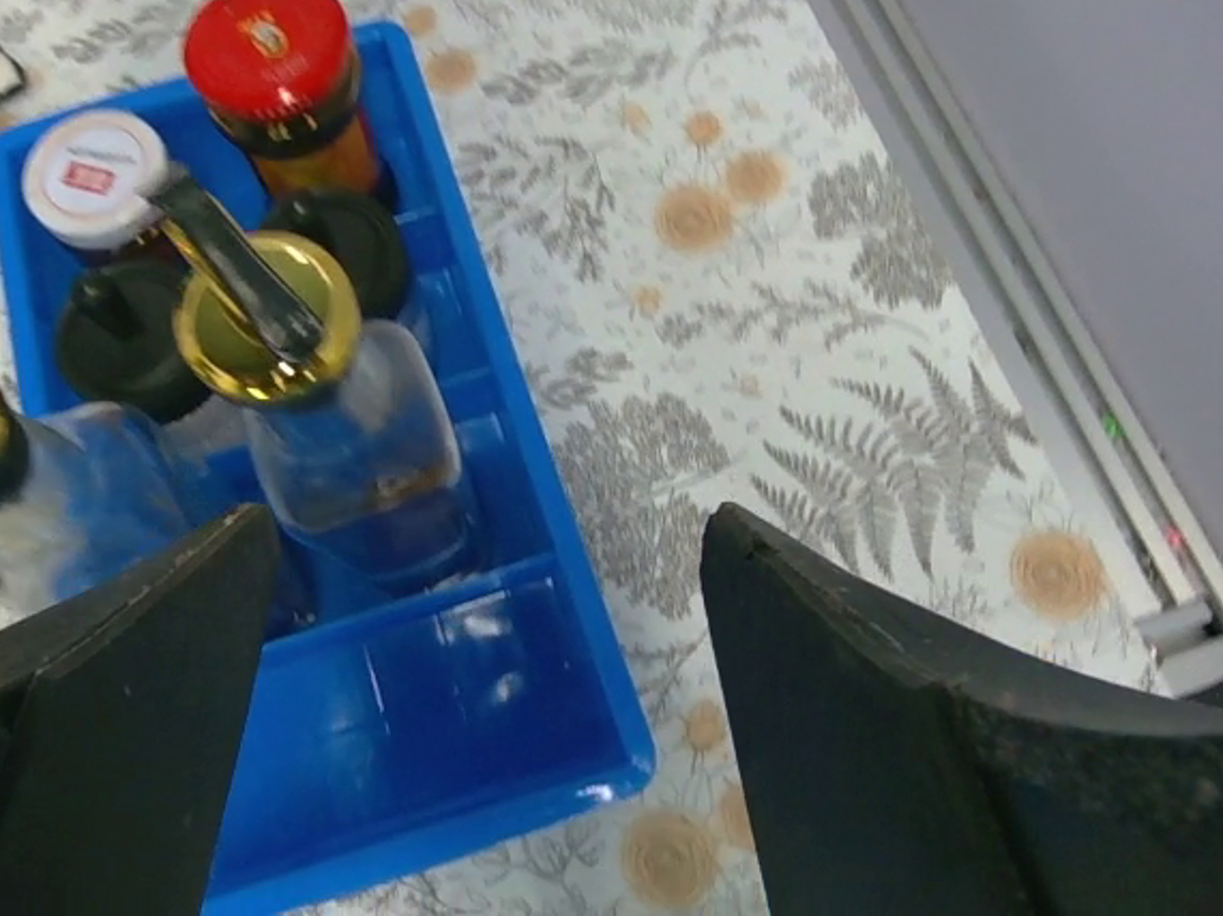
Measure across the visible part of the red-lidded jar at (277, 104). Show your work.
Real size ~ 5.8 cm
Edges: (215, 121), (358, 82)
Size in pixels = sqrt((358 - 215)**2 + (121 - 82)**2) = 148 px
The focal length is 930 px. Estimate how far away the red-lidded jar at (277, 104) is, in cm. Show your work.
Distance from the camera = focal length * real size / size in pixels = 930 * 5.8 / 148 = 36.4 cm
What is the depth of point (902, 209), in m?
0.474
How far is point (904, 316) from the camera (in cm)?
45.6
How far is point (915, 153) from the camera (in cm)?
50.1
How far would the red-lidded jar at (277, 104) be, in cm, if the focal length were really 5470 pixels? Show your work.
Distance from the camera = focal length * real size / size in pixels = 5470 * 5.8 / 148 = 214.4 cm
